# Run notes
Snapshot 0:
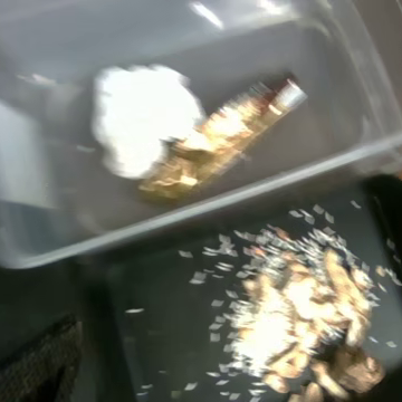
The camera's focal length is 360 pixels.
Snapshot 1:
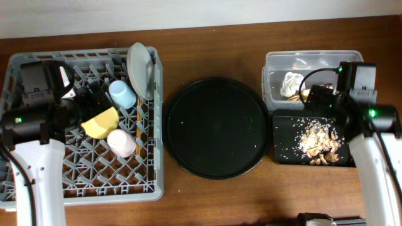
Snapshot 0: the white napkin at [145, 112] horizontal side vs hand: left
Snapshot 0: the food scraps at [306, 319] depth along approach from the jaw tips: 16 centimetres
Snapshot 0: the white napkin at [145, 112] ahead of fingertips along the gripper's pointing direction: 22 centimetres
